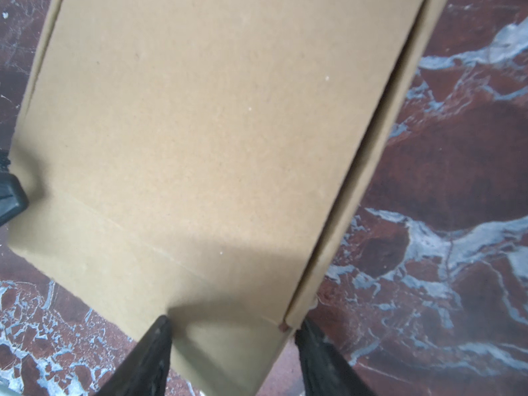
Moving straight along its axis, the tool tip reaches the level of the cardboard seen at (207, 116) after one inch.
Centering the claw on the cardboard means moving it zero inches to the left and three inches up.
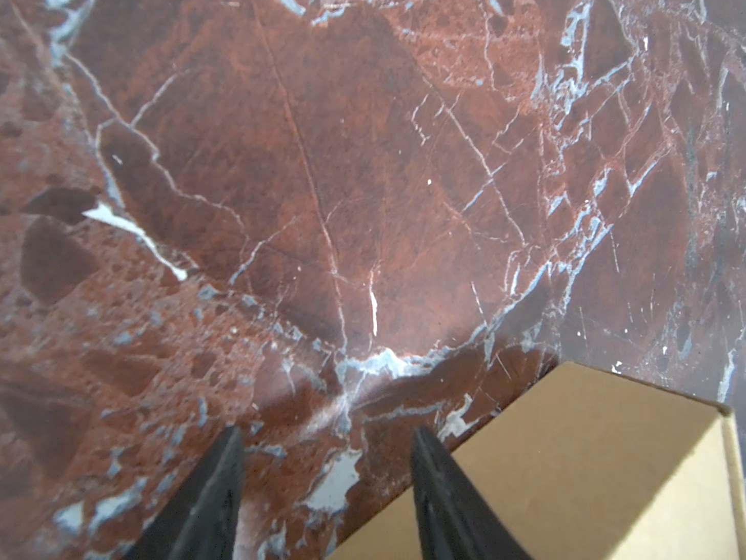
Centering the claw on the cardboard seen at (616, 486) means moving it three inches to the right and one inch down.
